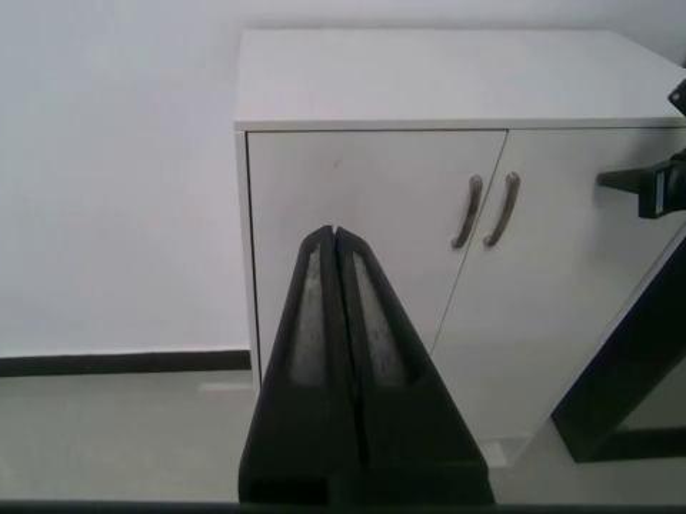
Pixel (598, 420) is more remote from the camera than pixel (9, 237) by 14.9 cm.
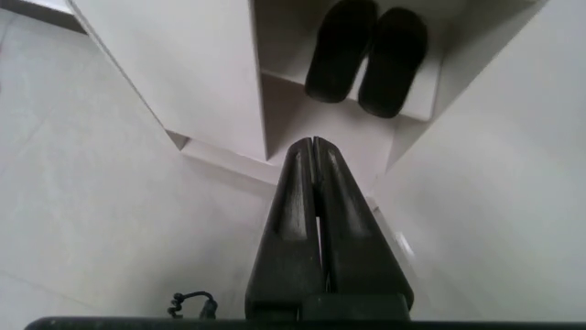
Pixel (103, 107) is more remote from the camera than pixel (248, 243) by 15.4 cm.
